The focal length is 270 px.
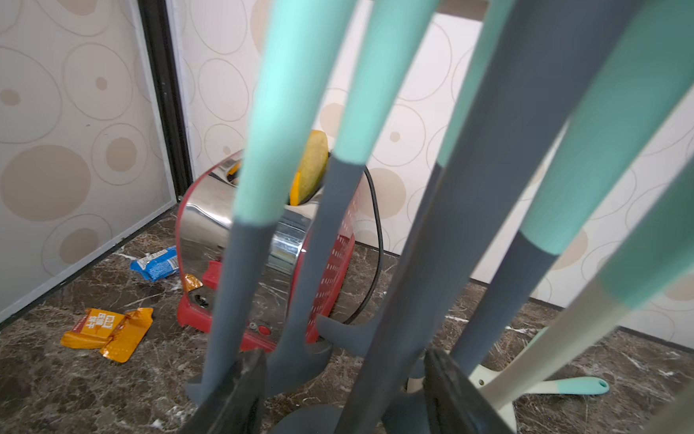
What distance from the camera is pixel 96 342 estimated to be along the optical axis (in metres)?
0.31

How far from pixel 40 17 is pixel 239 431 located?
0.51 metres

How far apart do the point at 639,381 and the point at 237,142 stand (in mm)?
794

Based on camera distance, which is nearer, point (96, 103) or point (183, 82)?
point (96, 103)

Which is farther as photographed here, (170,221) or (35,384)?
(170,221)

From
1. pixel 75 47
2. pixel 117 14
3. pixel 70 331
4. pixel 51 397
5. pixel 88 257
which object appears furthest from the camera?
pixel 88 257

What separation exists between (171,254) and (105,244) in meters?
0.18

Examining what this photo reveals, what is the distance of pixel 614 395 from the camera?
399mm

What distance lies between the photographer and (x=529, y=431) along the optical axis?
33.8cm

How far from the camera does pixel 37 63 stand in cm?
32.5

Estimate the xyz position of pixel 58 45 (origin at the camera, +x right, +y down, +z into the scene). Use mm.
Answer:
(-382, -213, 340)

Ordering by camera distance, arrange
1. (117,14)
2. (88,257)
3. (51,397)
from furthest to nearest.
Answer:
(88,257) > (117,14) > (51,397)

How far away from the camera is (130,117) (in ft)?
1.51

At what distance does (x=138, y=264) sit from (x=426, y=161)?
19.49 inches

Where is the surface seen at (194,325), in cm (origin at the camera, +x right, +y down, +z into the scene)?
(-19.3, 12.8, 33.3)

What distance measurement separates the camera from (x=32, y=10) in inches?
12.12

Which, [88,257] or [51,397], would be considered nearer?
[51,397]

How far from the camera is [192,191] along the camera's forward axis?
0.920 ft

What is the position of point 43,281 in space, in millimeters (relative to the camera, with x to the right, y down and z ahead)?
(-465, 91, 399)

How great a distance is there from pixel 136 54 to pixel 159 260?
33.3 centimetres

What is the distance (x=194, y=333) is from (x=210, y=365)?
32.4 centimetres

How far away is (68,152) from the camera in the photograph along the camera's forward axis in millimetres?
386

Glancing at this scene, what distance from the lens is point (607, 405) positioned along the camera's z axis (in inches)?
15.18
